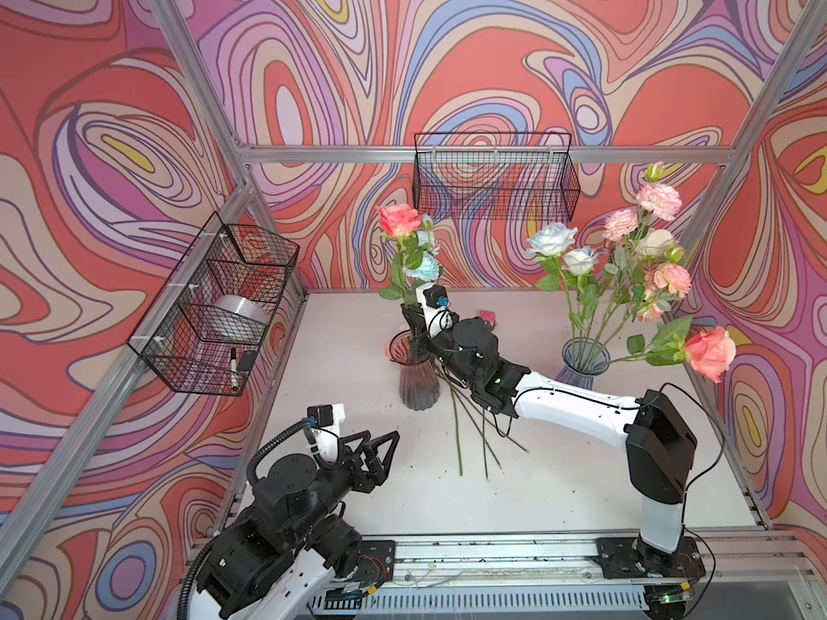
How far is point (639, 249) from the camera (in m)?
0.75
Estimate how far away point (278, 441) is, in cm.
43.3
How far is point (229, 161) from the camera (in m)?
0.90
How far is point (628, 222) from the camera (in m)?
0.70
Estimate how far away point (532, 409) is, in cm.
58.2
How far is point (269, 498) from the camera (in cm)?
44.2
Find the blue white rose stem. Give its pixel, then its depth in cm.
(578, 264), 74.4 cm
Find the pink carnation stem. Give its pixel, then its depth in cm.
(628, 227), 69.9 cm
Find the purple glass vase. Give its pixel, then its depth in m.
(584, 357), 0.845 m
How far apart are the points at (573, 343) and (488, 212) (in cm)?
47.6
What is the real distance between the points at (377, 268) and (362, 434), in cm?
65.7
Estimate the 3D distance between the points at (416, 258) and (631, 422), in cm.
45.2
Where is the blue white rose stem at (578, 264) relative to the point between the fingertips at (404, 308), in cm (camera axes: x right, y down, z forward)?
34.0, -8.7, 0.3
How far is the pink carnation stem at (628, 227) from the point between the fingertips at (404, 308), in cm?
44.7
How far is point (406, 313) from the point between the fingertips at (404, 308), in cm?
1.8
